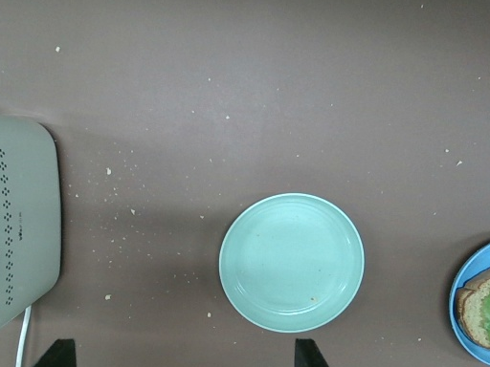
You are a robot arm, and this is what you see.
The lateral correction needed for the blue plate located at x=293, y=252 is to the right.
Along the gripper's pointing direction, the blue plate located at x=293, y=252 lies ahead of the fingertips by 35 centimeters.
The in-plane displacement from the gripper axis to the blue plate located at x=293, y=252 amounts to 13 centimeters to the right and 3 centimeters down.
